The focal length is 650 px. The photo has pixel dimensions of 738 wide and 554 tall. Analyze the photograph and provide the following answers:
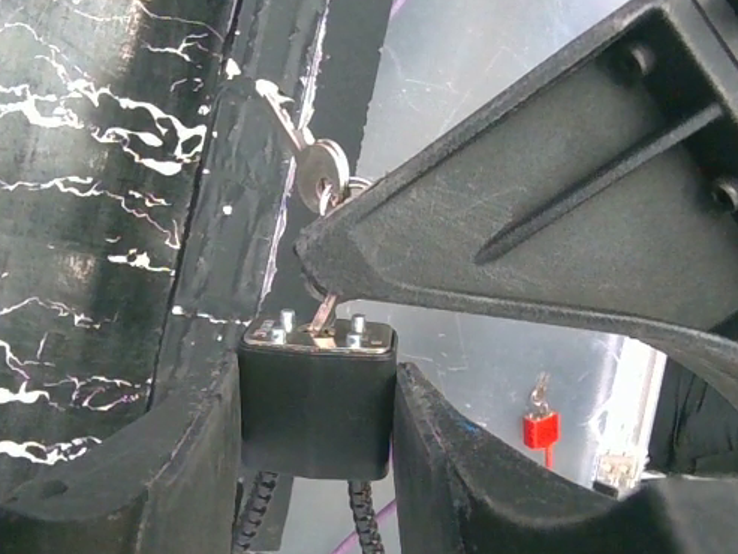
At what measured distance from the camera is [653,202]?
12.6 centimetres

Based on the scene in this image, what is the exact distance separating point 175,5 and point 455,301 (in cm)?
36.9

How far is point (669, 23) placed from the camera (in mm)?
111

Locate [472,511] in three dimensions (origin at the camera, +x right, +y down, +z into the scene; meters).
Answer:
(0.011, 0.024, 0.067)

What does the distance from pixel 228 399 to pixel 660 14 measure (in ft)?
0.33

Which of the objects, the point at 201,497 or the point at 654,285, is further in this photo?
the point at 654,285

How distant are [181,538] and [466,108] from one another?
0.53 meters

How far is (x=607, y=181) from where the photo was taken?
120mm

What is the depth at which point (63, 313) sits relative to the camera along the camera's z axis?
38.9 centimetres

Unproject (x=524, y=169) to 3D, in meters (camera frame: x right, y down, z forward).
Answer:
(0.029, -0.020, 0.126)

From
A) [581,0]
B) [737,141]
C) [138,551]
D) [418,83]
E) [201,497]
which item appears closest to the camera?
[138,551]

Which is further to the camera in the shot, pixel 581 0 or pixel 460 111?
pixel 581 0

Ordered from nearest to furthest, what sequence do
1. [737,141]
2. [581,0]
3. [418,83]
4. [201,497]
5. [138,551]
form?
[138,551] → [201,497] → [737,141] → [418,83] → [581,0]

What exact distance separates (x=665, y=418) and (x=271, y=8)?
772mm

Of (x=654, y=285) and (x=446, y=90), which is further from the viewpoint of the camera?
(x=446, y=90)

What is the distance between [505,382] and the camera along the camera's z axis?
2.044ft

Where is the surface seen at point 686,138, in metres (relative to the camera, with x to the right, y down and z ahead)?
(0.058, -0.025, 0.123)

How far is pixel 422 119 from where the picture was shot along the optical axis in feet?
1.77

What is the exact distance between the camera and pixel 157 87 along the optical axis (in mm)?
413

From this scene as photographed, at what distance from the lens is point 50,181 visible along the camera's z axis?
1.246 feet

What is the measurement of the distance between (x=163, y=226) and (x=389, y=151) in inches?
7.63

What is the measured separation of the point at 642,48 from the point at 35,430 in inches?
15.47

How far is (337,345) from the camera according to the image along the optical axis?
13.1cm
